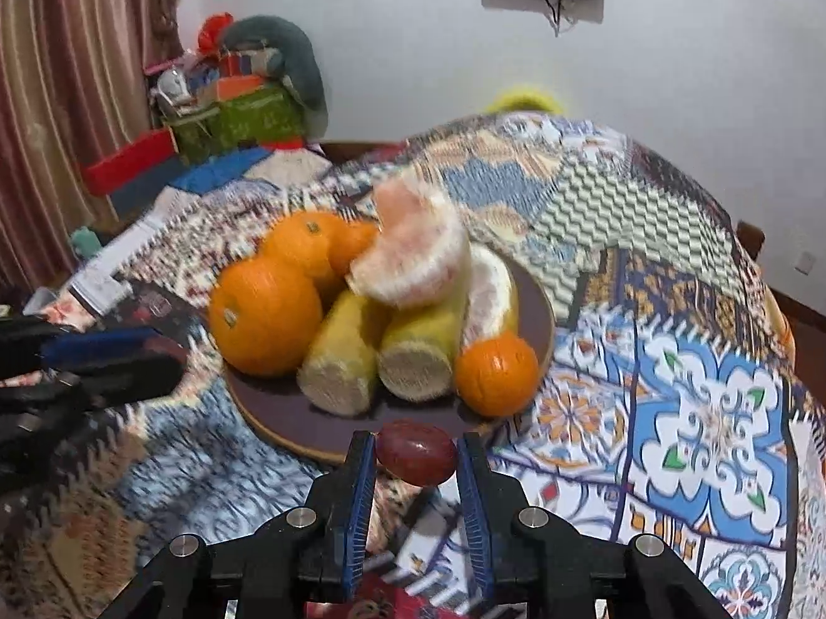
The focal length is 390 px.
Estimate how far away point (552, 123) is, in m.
0.475
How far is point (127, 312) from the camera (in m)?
0.247
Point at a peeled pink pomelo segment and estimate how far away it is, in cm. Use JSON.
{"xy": [414, 263], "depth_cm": 16.3}
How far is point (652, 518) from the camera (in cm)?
13.6
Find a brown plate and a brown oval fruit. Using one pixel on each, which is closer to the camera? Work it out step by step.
Brown plate: pixel (275, 407), depth: about 18.8 cm
Brown oval fruit: pixel (414, 452), depth: about 11.3 cm
Depths: 11.3 < 18.8
Answer: brown oval fruit
